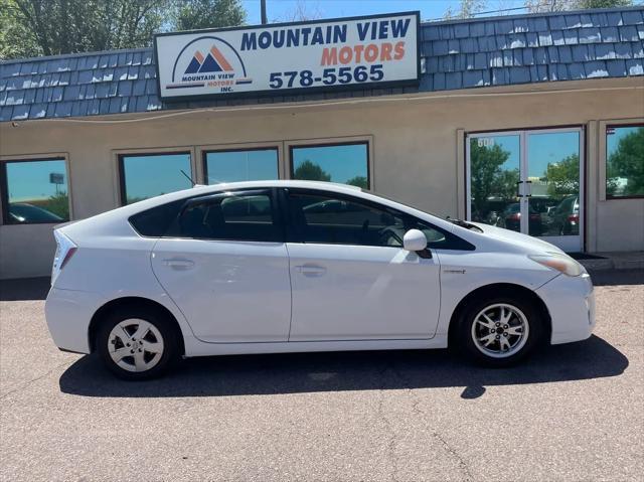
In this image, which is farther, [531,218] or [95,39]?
[95,39]

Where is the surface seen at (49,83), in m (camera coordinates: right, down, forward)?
(-4.56, -2.64, 8.69)

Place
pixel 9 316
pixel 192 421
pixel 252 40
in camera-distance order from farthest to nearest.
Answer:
1. pixel 252 40
2. pixel 9 316
3. pixel 192 421

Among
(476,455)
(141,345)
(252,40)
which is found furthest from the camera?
(252,40)

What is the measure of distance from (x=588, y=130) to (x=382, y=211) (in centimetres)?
616

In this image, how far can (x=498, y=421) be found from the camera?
11.0ft

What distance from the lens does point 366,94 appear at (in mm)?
7918

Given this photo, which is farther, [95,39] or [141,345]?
[95,39]

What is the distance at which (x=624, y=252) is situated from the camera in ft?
28.7

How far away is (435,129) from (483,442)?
22.0 feet

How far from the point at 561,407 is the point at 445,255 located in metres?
1.35

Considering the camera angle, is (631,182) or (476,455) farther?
(631,182)

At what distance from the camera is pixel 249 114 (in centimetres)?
890

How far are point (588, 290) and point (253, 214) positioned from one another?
9.20 ft

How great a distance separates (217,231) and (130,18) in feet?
79.6

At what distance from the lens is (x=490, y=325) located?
4156 mm

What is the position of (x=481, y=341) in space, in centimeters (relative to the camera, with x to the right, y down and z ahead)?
(128, 81, 417)

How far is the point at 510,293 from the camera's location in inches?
163

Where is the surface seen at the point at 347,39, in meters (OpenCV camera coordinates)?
(0.39, -3.04, 7.83)

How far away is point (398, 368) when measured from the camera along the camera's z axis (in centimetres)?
436

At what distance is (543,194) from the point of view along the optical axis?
8945mm

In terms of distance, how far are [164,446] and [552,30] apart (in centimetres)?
775

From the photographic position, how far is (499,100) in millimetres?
8680
